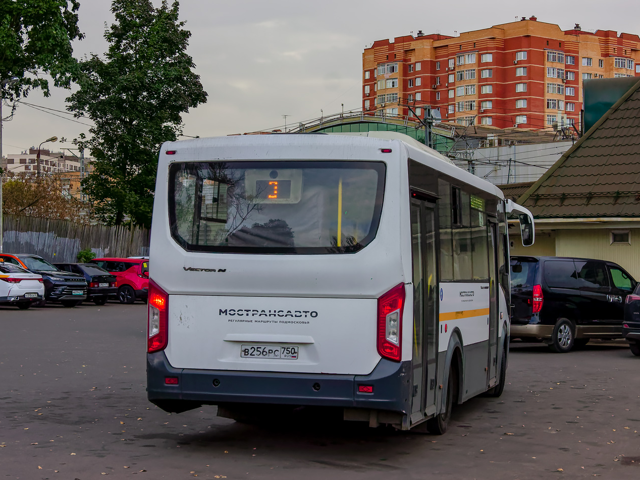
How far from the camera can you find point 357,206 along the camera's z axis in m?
7.87

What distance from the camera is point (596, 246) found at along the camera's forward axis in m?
25.4

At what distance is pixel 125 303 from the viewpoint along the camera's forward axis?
39.6m

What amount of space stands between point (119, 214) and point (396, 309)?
44.2 m

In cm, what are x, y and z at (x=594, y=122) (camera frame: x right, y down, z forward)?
(883, -378, 3018)

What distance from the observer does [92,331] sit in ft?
75.7

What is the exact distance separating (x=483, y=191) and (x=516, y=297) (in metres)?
7.19

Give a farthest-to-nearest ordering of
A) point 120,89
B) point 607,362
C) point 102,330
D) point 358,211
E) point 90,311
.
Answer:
point 120,89, point 90,311, point 102,330, point 607,362, point 358,211

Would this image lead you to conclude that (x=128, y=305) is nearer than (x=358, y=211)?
No

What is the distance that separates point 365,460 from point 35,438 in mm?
3099

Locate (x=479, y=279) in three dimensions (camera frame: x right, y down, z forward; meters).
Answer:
(1.82, 0.46, 10.75)

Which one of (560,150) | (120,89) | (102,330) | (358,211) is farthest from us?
(560,150)

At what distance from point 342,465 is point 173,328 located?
6.06 ft

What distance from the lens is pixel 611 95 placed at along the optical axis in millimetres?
29985

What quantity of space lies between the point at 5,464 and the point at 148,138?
140ft

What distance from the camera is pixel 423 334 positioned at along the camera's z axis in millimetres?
8228

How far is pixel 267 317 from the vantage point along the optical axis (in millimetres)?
7884

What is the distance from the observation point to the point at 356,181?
7933 mm

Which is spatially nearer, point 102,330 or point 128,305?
point 102,330

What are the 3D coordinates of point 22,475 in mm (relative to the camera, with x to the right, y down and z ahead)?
(-2250, 1783, 7176)

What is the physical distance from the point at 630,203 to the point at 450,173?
633 inches

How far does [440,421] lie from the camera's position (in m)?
9.24
